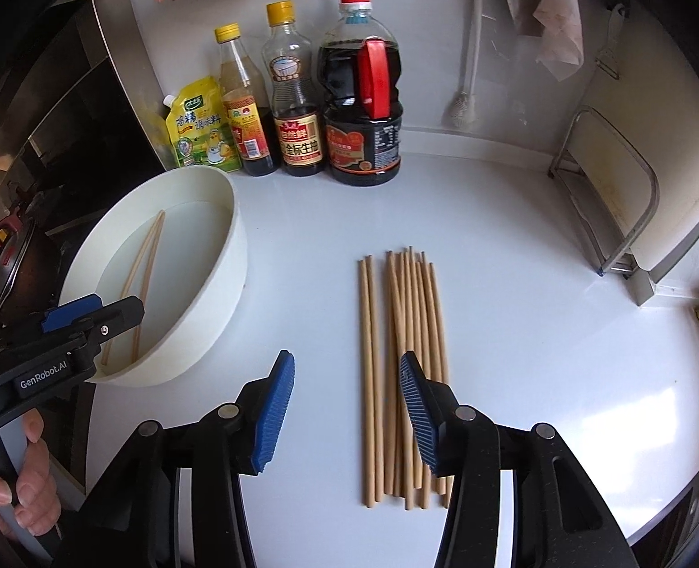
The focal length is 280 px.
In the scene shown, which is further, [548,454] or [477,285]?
[477,285]

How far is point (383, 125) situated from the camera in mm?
285

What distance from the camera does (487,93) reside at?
30.0cm

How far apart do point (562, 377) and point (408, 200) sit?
0.925 feet

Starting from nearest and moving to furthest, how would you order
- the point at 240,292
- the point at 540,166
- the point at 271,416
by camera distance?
the point at 271,416, the point at 240,292, the point at 540,166

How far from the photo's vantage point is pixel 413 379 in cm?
9.6

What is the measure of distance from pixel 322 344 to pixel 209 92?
41.8 cm

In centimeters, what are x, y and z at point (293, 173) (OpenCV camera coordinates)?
(-8.2, -16.4, 38.5)

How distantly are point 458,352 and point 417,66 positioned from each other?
37.3 cm

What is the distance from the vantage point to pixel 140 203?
1.033ft

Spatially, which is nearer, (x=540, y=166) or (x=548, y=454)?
(x=548, y=454)

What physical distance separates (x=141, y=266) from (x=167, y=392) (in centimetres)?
17.1

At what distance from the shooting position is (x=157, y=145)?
33.4cm

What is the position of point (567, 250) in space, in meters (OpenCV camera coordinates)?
(0.299, -0.049, 0.292)

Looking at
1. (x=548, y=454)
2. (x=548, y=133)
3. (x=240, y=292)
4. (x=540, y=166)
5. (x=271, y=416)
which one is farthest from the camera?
(x=540, y=166)

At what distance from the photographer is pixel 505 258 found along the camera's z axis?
290mm

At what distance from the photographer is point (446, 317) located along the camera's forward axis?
0.847 ft

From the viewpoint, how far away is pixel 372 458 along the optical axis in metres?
0.19

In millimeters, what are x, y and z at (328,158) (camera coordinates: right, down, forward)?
(-31, -186, 380)

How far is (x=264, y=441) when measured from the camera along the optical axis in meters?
0.07

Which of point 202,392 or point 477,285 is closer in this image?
point 202,392

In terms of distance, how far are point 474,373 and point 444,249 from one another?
0.14 m

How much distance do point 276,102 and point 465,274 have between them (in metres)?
0.31
